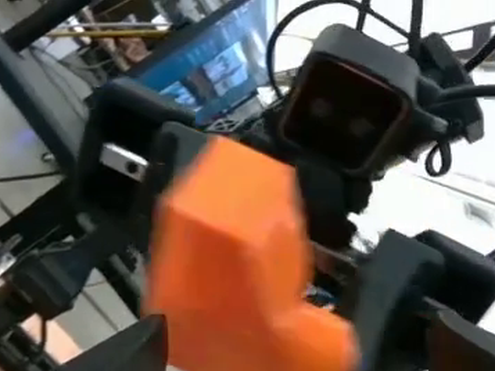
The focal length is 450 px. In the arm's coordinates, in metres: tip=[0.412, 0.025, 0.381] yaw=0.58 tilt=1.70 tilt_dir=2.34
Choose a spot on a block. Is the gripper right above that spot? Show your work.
Block: at (229, 276)
Spot straight below the gripper: (267, 349)
Offset right in the picture: about -0.020 m
Offset up in the picture: about -0.007 m, ignoring height (the point only appears above the landing spot because of the viewpoint)
Picture right, in the arm's axes = (cos(yaw), sin(yaw)) = (cos(0.58), sin(0.58)) = (0.836, 0.548)
Picture up, in the arm's axes = (-sin(yaw), cos(yaw)) = (-0.548, 0.836)
Move = offset right * picture right + offset up * picture up = -0.020 * (0.836, 0.548) + (-0.007) * (-0.548, 0.836) = (-0.013, -0.017) m
New position = tip + move = (0.412, 0.025) + (-0.013, -0.017) = (0.399, 0.008) m
Distance to move = sqrt((-0.013)^2 + (-0.017)^2) = 0.021 m
Lined up (within 0.02 m)? 0.021 >= 0.02, so no
